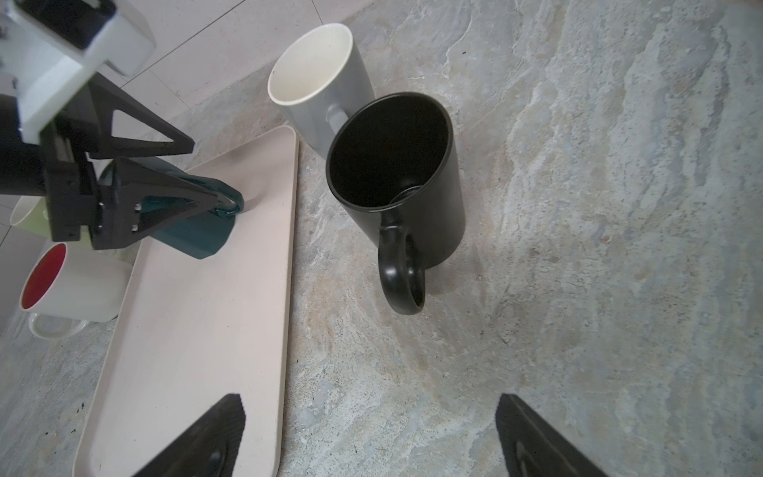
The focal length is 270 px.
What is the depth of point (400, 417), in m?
0.197
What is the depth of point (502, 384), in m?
0.181
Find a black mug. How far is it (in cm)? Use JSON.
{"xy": [393, 159], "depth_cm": 22.0}
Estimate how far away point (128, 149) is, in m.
0.243
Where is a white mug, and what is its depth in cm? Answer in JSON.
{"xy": [311, 70], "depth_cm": 25.3}
